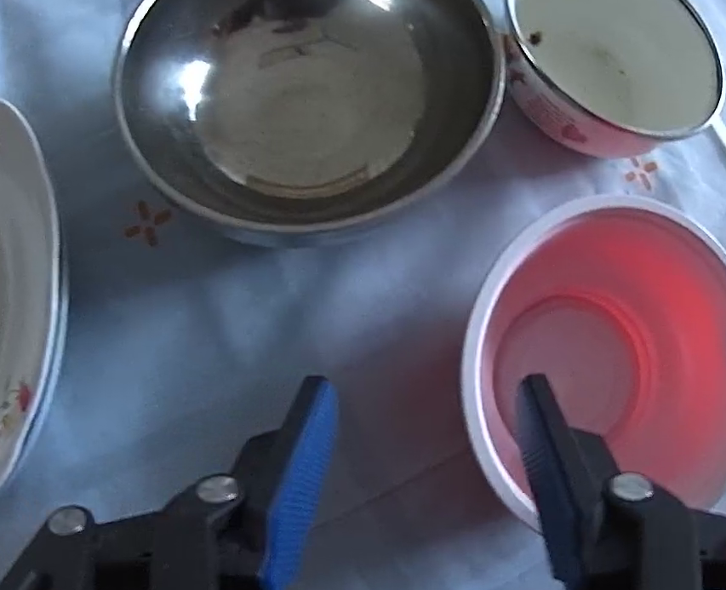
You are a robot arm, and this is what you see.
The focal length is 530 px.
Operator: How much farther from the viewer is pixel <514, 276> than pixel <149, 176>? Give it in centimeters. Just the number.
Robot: 3.0
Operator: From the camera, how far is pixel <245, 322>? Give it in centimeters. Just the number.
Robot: 19.2
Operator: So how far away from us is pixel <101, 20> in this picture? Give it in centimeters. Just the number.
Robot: 21.6
